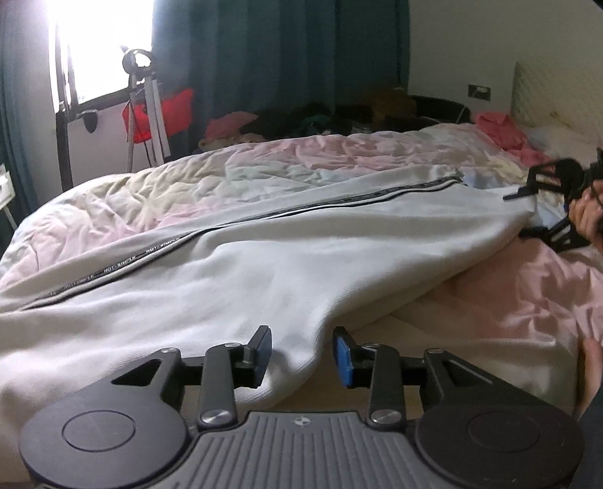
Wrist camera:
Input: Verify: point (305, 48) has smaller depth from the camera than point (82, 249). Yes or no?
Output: No
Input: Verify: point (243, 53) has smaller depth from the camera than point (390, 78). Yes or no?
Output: Yes
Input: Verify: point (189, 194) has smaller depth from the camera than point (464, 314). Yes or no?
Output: No
